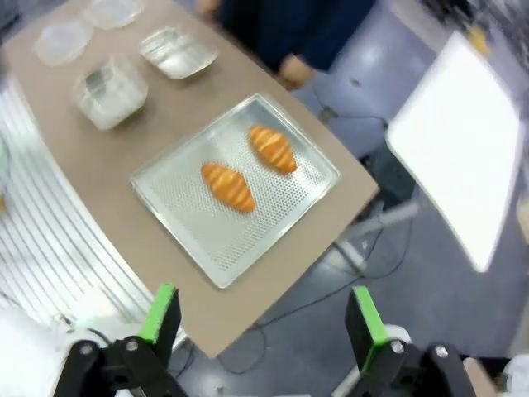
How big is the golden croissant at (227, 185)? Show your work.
True span ≈ 11.5 cm
Opposite edges: (216, 164), (242, 211)
Span in the image = sqrt((242 - 216)^2 + (211 - 164)^2) = 54 px
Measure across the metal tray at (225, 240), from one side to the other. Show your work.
True span ≈ 30.4 cm
Opposite edges: (195, 135), (282, 234)
Span in the image = sqrt((282 - 195)^2 + (234 - 135)^2) = 132 px
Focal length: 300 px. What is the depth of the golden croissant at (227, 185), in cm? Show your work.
Distance = focal length * true span / span in the image = 300 * 11.5 / 54 = 63.9 cm
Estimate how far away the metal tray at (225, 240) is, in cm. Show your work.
Distance = focal length * true span / span in the image = 300 * 30.4 / 132 = 69.1 cm
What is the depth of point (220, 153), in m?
0.683
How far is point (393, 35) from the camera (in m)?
2.488
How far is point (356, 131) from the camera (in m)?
1.971
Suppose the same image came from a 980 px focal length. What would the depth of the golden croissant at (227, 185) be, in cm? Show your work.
Distance = focal length * true span / span in the image = 980 * 11.5 / 54 = 208.7 cm
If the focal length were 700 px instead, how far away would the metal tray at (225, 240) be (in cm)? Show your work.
Distance = focal length * true span / span in the image = 700 * 30.4 / 132 = 161.2 cm
